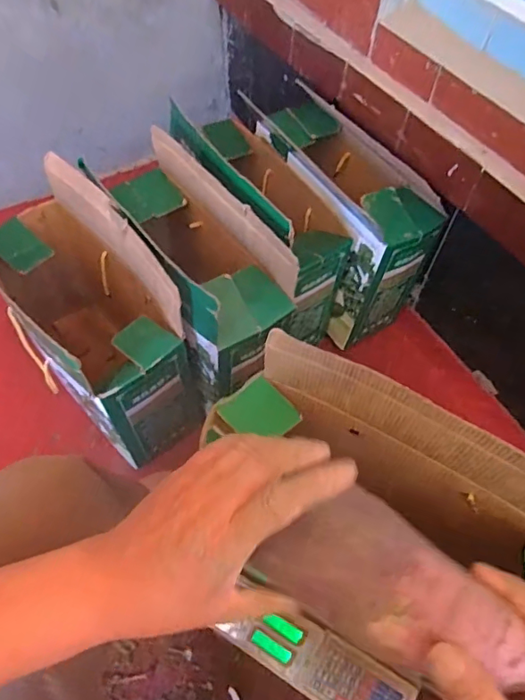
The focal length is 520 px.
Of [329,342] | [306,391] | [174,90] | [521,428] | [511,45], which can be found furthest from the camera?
[174,90]

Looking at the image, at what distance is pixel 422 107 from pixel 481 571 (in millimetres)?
660

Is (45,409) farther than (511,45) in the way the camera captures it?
Yes

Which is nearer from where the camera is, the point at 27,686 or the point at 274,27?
the point at 27,686

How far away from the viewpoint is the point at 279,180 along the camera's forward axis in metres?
0.91

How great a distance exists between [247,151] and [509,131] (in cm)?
42.1

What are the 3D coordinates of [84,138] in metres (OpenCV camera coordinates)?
(-0.382, -0.451, 1.111)

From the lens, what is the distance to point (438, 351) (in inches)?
37.59

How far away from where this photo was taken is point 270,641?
0.68 m

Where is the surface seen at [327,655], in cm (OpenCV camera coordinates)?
(8.3, 39.6, 66.2)

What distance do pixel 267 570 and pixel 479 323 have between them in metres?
0.71

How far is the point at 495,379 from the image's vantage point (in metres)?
0.89

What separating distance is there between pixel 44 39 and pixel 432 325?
34.66 inches

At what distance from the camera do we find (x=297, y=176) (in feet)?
2.85

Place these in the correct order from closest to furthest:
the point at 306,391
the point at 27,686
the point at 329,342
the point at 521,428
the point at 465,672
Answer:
1. the point at 465,672
2. the point at 27,686
3. the point at 306,391
4. the point at 521,428
5. the point at 329,342

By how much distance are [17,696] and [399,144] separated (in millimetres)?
800

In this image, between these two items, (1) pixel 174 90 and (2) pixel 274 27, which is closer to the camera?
(2) pixel 274 27

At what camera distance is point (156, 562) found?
26.6 centimetres

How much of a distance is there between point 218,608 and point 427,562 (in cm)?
11.7

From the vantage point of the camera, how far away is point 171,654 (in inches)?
27.58

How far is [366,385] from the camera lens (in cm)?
47.6

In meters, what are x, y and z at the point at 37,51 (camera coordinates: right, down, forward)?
(-0.417, -0.553, 0.962)

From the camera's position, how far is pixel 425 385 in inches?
38.73
